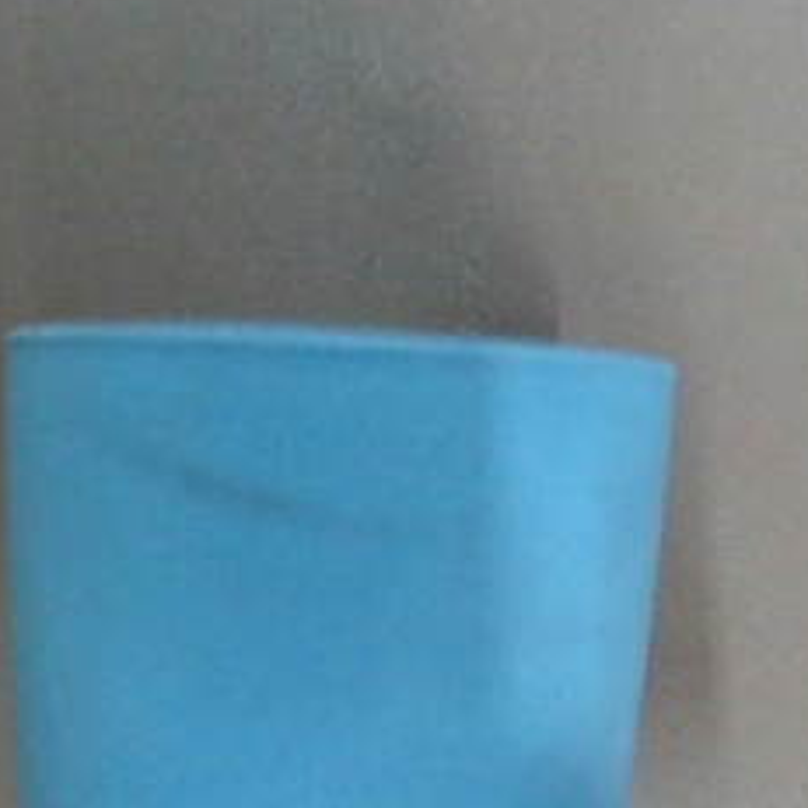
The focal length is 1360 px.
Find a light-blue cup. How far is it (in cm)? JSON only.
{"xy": [334, 575], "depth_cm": 13.0}
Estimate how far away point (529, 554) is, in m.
0.139
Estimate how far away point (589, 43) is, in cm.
20.7
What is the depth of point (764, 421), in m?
0.202
